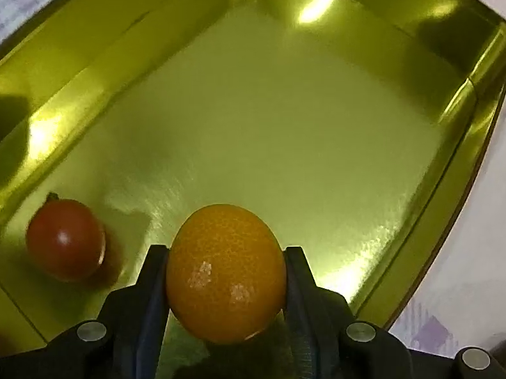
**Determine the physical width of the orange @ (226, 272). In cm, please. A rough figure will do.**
Roughly 3cm.

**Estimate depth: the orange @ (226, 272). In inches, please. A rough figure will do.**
Roughly 4in.

